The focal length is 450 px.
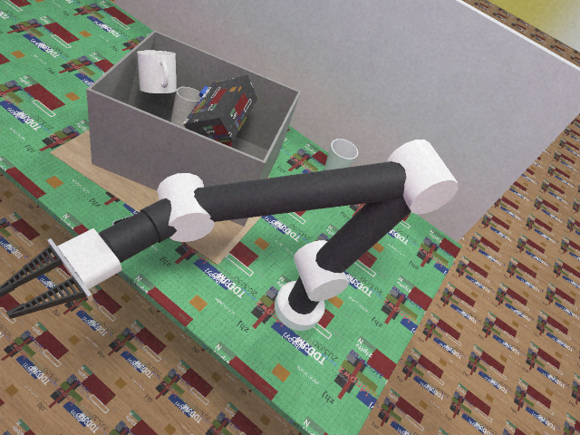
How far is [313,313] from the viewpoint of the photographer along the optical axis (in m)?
0.97

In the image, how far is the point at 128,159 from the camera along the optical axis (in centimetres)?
104.8

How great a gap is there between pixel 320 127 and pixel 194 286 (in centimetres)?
82.7

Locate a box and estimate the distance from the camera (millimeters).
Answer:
[223,109], 988 millimeters

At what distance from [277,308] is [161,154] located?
0.43 meters

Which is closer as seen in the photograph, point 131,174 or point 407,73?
point 131,174

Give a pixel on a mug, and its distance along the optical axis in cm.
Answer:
(184, 104), 110.5 cm

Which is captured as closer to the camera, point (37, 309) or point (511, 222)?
point (37, 309)

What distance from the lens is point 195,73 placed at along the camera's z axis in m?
1.19

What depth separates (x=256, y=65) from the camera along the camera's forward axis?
1.59 meters

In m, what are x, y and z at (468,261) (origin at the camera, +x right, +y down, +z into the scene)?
(0.847, 0.208, 2.135)

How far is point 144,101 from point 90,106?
28.9 cm

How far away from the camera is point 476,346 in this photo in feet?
6.03

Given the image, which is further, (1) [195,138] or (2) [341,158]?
(2) [341,158]

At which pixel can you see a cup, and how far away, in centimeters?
(343, 150), 130.2 centimeters

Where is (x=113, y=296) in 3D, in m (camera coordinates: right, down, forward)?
(-0.604, 0.272, 1.546)

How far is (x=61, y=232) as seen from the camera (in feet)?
5.39

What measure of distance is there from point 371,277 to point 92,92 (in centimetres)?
75.6

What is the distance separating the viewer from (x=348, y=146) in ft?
4.22

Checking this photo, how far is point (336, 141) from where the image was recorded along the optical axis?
50.21 inches
